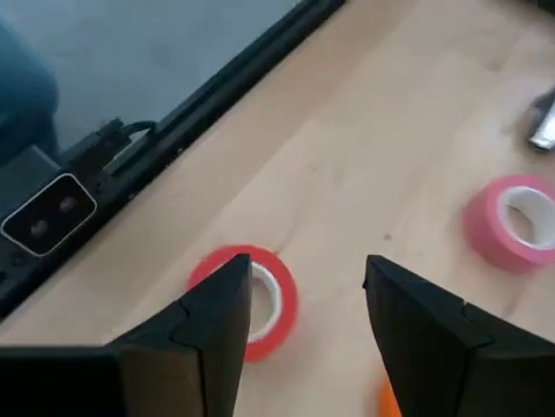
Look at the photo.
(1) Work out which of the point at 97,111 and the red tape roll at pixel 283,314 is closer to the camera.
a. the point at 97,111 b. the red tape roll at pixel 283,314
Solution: b
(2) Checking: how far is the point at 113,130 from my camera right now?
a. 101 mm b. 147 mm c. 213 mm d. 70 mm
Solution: c
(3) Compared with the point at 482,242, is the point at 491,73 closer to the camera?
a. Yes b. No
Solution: b
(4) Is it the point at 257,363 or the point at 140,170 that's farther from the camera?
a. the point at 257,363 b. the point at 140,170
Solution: b
